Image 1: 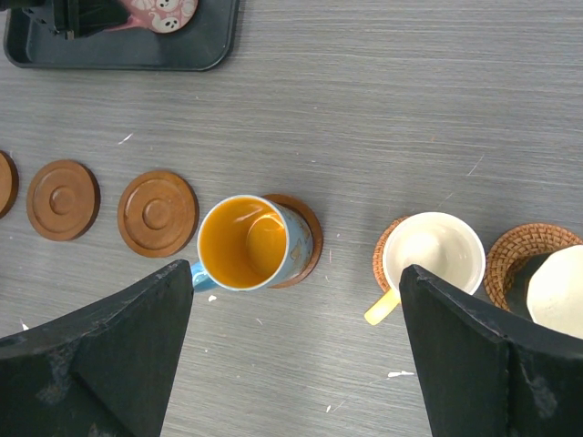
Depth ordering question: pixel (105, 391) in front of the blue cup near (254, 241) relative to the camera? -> Yes
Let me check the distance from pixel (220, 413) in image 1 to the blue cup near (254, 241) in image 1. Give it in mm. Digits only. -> 211
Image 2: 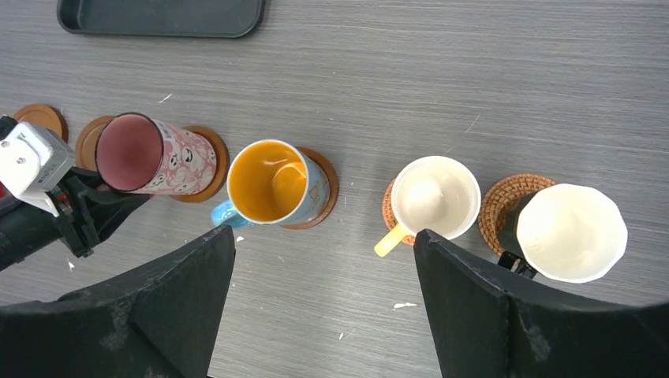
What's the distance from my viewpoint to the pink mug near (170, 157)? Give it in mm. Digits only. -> 366
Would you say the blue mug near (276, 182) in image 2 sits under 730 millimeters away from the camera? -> Yes
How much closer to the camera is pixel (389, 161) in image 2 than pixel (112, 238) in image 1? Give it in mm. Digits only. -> 84
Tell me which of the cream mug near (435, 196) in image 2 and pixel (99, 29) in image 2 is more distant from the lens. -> pixel (99, 29) in image 2
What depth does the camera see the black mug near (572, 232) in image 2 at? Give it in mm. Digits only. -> 294
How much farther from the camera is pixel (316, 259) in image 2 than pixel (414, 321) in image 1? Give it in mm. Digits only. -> 315
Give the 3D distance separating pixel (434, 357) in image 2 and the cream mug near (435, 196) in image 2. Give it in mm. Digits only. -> 208
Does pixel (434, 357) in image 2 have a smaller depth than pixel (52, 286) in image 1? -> Yes
